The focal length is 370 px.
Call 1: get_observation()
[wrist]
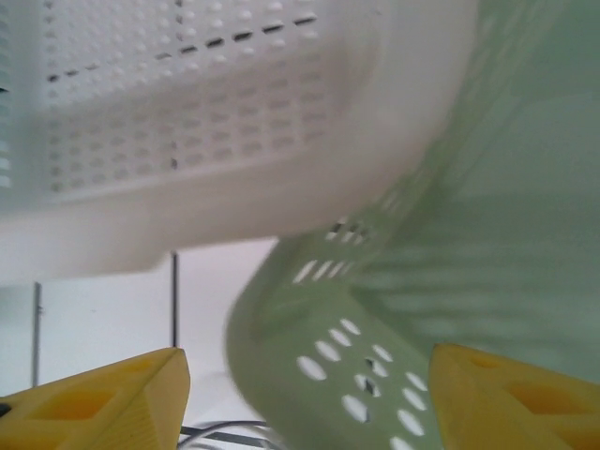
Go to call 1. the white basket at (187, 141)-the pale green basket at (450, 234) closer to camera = The pale green basket
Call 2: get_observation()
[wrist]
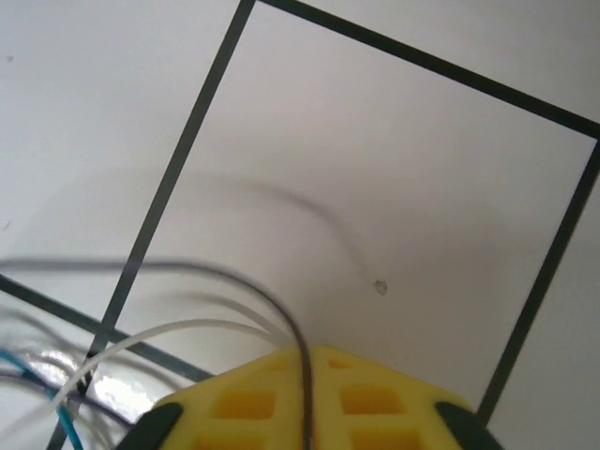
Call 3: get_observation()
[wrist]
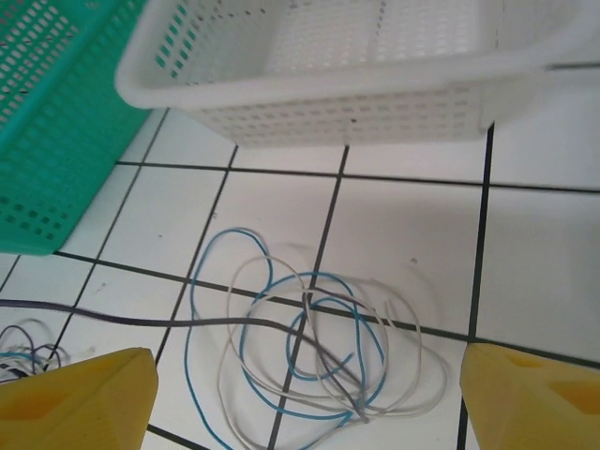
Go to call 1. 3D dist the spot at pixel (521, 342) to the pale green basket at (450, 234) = 4.9 cm
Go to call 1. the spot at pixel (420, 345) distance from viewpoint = 15.2 cm
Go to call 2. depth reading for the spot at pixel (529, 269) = 9.4 cm
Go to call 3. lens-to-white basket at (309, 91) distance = 17.9 cm
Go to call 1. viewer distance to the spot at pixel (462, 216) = 15.0 cm
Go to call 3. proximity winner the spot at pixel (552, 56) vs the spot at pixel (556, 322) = The spot at pixel (552, 56)
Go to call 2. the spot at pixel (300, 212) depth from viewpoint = 9.7 cm
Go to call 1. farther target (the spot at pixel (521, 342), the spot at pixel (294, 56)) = The spot at pixel (294, 56)
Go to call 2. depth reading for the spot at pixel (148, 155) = 9.9 cm
